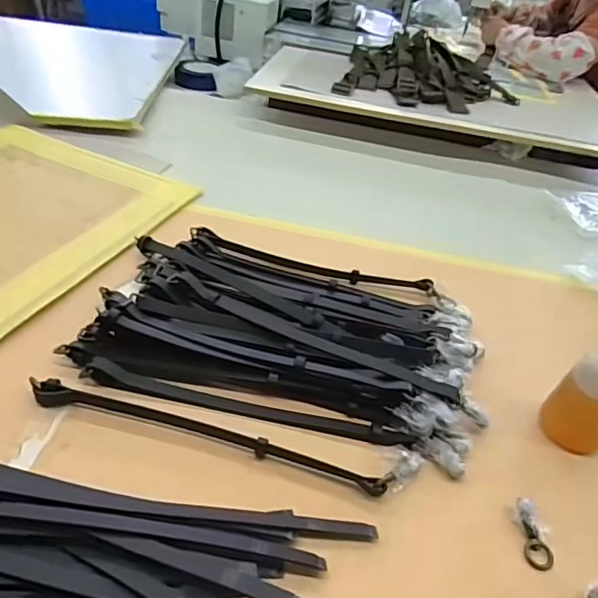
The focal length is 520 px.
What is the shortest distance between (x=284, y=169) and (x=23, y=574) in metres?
0.911

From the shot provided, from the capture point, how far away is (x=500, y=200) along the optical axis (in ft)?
3.295

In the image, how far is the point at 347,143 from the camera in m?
1.165

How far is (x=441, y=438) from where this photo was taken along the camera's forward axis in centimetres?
50.2

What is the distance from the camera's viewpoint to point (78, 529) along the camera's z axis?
39.1cm

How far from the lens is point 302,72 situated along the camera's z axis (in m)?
1.196

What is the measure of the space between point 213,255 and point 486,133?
76.8 cm

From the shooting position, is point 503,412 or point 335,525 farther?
point 503,412

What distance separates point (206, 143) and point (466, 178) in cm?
53.3

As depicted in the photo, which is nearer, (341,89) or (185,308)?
(185,308)

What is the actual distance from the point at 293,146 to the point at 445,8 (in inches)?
57.52

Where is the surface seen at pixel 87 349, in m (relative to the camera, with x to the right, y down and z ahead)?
(-0.216, 0.051, 0.531)

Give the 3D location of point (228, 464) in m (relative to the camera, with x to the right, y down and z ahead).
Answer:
(-0.062, 0.146, 0.460)

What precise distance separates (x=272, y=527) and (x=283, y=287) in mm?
313

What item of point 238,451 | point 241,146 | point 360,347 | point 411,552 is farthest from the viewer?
point 241,146

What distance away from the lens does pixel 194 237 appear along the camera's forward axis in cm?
72.6

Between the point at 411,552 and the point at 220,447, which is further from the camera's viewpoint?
the point at 220,447

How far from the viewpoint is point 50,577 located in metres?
0.355

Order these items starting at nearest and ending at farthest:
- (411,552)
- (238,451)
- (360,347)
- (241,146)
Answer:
1. (411,552)
2. (238,451)
3. (360,347)
4. (241,146)

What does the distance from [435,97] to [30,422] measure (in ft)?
3.397

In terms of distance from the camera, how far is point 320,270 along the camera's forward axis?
730 millimetres

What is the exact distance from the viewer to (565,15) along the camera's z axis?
5.754 ft

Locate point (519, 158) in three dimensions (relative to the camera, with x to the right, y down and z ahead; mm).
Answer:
(483, -307, 1138)
